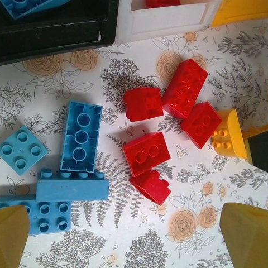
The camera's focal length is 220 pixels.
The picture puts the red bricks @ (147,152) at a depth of 23.0 cm.
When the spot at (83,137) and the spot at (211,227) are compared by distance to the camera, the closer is the spot at (83,137).
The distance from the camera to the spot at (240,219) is 8.2 cm.
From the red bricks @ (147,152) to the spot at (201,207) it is 12.2 cm.
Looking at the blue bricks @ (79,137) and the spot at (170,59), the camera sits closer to the blue bricks @ (79,137).
